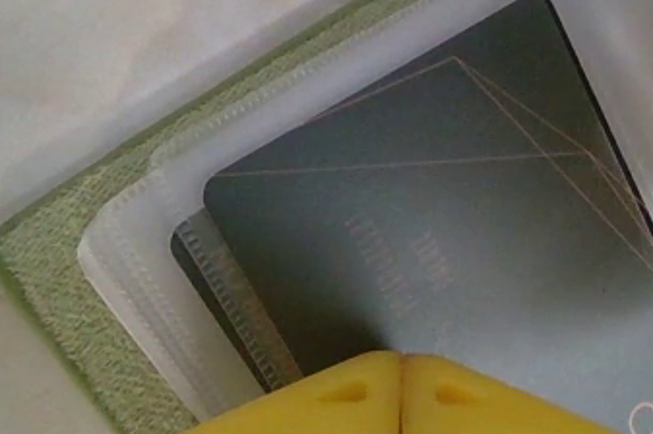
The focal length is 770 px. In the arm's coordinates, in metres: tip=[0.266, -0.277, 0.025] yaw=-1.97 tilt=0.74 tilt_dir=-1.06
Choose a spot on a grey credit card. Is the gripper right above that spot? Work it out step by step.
Grey credit card: pixel (464, 208)
Going straight down, the gripper lands at: (361, 377)
Error right in the picture ≈ 0.010 m
Error up in the picture ≈ 0.023 m
Picture right, in the arm's axes = (cos(yaw), sin(yaw)) = (cos(-1.97), sin(-1.97)) = (-0.389, -0.921)
Picture up, in the arm's axes = (-sin(yaw), cos(yaw)) = (0.921, -0.389)
Move = error right × picture right + error up × picture up = 0.010 × (-0.389, -0.921) + 0.023 × (0.921, -0.389) = (0.017, -0.018) m
Target = tip + move = (0.266, -0.277) + (0.017, -0.018) = (0.283, -0.295) m
Length of the move = √(0.017² + (-0.018)²) = 0.025 m
Lined up (within 0.02 m)? 0.025 ≥ 0.02, so no
